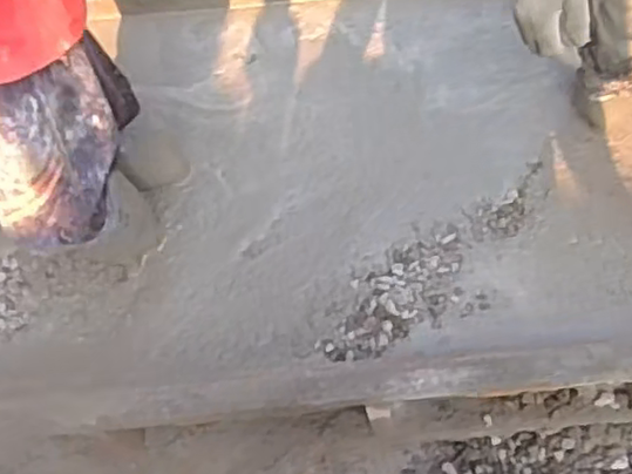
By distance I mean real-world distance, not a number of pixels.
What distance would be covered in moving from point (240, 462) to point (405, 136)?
0.700 meters

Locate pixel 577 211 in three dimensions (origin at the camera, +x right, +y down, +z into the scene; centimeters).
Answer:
(47.4, -4.4, 130.9)

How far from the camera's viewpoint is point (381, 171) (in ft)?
4.611

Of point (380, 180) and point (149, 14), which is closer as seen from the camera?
point (380, 180)

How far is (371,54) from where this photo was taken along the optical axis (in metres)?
1.510

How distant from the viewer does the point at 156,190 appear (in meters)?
1.403

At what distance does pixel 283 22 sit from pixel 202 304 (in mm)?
618

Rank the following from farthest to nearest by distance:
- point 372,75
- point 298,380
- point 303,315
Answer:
1. point 372,75
2. point 303,315
3. point 298,380

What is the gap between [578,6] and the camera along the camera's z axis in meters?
0.850

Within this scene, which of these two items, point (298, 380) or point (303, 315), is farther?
point (303, 315)

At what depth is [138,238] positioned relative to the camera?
139.0 centimetres

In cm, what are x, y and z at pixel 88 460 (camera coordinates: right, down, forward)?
(-42.3, 42.3, 141.2)

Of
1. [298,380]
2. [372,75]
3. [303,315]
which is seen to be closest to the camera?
[298,380]

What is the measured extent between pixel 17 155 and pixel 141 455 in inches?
26.17

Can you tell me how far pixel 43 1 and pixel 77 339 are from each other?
65.5 centimetres

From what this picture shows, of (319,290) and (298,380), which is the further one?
(319,290)

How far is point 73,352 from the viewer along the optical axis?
1.331 meters

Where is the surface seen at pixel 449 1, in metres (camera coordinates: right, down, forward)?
(0.276, -0.476, 1.521)

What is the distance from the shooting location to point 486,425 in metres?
1.375

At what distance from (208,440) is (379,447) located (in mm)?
324

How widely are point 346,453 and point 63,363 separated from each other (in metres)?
0.530

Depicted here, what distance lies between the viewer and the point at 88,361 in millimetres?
1319

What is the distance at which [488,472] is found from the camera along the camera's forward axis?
1.380m
